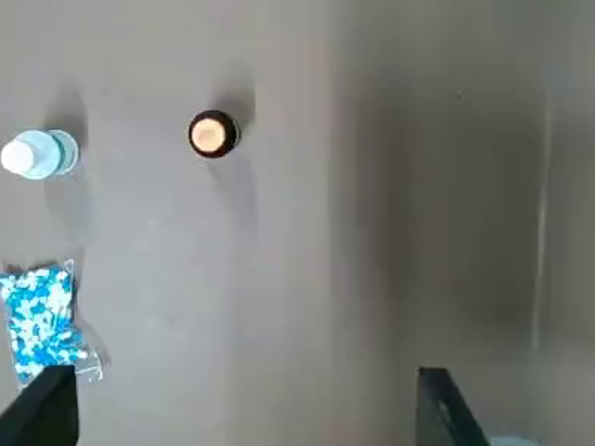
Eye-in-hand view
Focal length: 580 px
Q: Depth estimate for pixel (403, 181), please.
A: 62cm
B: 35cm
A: A
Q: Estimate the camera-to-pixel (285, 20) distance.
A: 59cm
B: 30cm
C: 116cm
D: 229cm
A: A
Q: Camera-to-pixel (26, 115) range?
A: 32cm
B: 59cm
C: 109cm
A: B
